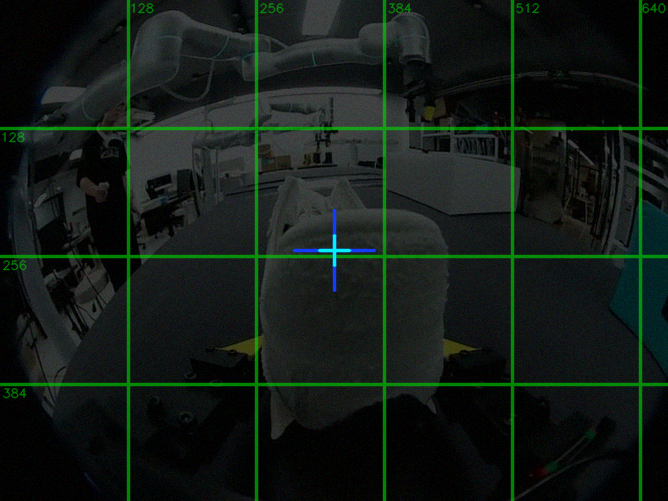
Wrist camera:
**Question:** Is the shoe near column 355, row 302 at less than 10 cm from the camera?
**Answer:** yes

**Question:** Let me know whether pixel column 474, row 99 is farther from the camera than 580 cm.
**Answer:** no

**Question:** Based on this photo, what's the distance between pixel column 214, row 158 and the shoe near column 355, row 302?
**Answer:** 222.1 cm

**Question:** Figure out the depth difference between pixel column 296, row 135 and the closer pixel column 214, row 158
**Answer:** 190.0 cm

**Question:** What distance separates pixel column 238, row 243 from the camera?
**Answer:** 35.8 cm

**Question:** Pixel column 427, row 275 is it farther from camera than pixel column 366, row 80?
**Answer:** no

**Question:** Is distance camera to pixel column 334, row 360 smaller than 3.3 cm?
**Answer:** no

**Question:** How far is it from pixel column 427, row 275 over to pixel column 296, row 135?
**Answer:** 425.6 cm

